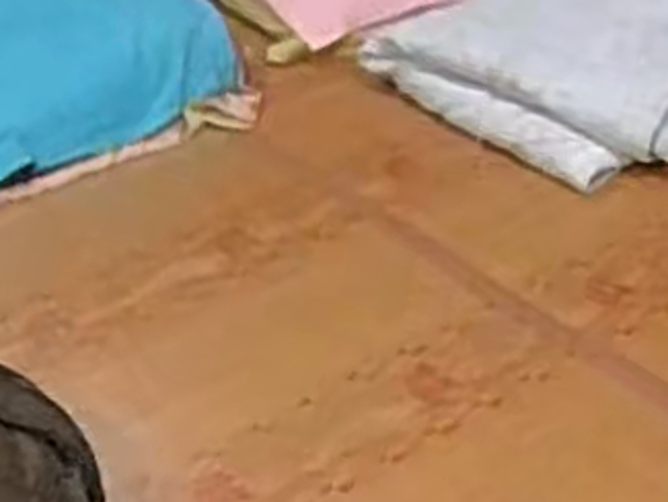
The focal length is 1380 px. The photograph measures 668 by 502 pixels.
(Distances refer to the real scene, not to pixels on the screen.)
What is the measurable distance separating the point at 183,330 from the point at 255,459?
19.4 cm

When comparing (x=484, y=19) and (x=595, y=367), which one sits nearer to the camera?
(x=595, y=367)

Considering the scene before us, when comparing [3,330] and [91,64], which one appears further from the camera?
[91,64]

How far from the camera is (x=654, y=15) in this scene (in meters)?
1.38

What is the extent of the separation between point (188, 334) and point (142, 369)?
0.06 metres

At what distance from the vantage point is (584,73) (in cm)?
137.1

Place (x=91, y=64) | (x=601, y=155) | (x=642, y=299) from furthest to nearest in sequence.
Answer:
(x=91, y=64) > (x=601, y=155) > (x=642, y=299)

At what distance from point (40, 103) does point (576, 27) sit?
560mm

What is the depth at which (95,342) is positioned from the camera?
1.21 m

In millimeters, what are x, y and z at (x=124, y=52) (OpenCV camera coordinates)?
(-227, -215, 1510)

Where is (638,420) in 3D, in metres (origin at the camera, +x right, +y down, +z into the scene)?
(0.232, 0.130, 1.048)

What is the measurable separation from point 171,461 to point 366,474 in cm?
14.8

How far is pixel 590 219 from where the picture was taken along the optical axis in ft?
4.14

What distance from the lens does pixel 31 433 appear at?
985 mm

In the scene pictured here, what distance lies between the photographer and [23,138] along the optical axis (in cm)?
142.5

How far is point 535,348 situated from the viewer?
1.13m

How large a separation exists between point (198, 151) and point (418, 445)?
51.2 centimetres

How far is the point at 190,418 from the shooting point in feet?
3.61

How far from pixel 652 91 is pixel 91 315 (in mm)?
571

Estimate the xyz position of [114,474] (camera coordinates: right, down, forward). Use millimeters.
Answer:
(-162, 165, 1030)

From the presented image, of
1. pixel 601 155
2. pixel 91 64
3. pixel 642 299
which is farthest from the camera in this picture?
pixel 91 64

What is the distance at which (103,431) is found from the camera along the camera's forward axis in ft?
3.55

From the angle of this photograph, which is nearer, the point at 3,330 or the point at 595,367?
the point at 595,367
